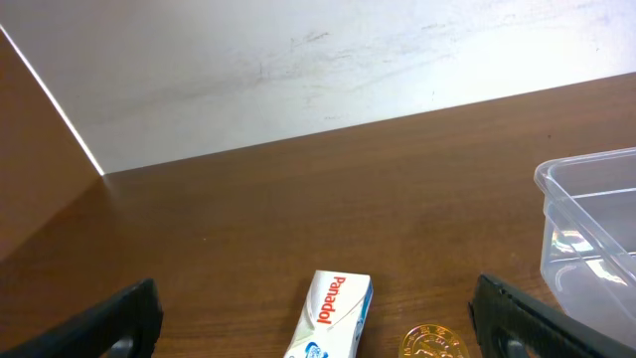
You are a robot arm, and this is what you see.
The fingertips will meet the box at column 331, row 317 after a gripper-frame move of 0.4 inches right, 5.0 inches down and 4.0 inches forward.
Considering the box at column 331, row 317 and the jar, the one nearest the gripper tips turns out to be the jar.
